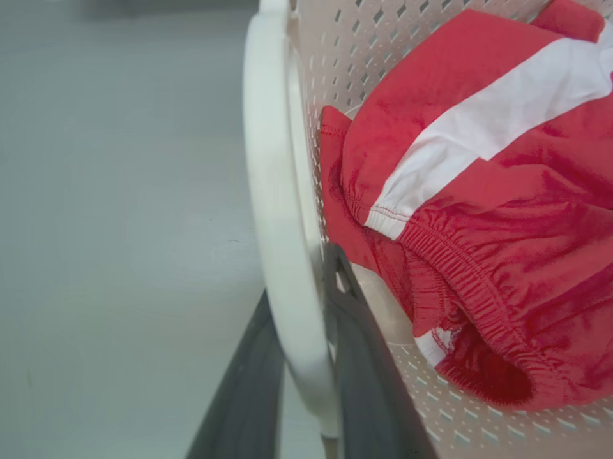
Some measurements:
camera-to-point (73,90) distance (cm): 22
point (55,23) ↔ point (375,59) distance (cm): 23
depth to point (232,169) (cm): 23
Euclidean point (73,90)–point (232,169) (cm): 12
point (521,64) camera range (cm): 15
estimated depth of point (375,59) (cm): 18
lens-to-point (539,340) distance (cm): 15
